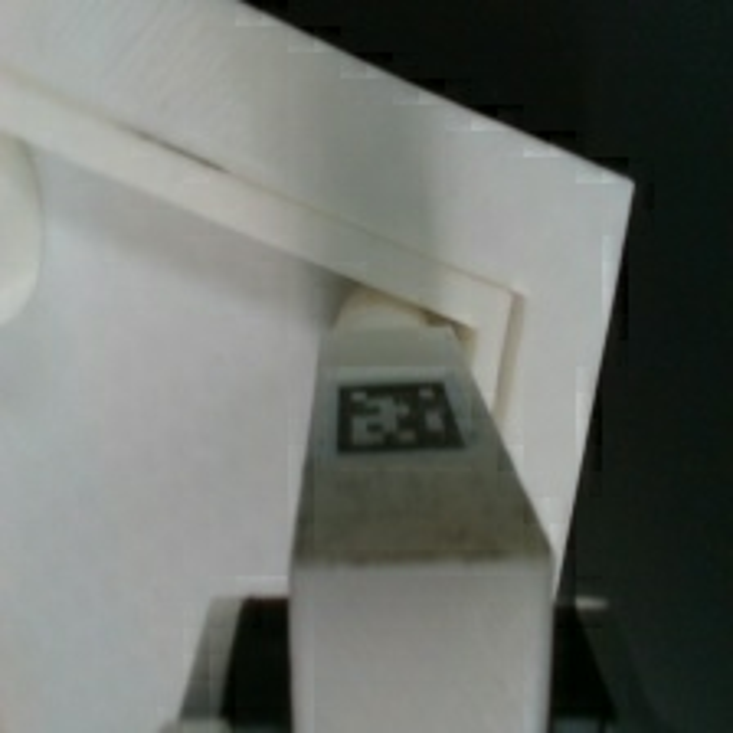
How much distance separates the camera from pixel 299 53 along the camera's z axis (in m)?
0.116

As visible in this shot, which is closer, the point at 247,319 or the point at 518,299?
the point at 518,299

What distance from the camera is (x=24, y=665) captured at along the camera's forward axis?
168 millimetres

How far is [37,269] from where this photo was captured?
148 mm

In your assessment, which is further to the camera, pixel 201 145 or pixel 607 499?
pixel 607 499

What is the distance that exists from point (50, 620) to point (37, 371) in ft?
0.153

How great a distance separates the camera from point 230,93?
11.7 centimetres

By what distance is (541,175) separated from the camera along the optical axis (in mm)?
121

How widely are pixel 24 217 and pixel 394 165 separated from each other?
102 millimetres

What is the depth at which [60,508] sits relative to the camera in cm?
16.0

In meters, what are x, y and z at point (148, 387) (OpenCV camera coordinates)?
(-0.067, 0.005, 0.155)

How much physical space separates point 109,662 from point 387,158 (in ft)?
0.426

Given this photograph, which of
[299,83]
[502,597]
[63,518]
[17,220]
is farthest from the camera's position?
[63,518]

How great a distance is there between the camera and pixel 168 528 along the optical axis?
162 millimetres

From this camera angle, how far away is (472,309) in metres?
0.125

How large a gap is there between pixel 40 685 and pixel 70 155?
0.106 m

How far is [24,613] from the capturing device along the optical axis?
165 millimetres

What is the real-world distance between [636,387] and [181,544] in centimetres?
14.3

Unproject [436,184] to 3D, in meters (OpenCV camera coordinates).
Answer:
(0.015, -0.023, 0.121)

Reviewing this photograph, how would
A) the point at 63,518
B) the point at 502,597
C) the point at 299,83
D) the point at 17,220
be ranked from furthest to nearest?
the point at 63,518
the point at 17,220
the point at 299,83
the point at 502,597

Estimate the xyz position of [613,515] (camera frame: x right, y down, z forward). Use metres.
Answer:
(0.076, 0.027, 0.164)

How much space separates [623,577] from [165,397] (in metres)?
0.147

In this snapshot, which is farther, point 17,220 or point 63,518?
point 63,518
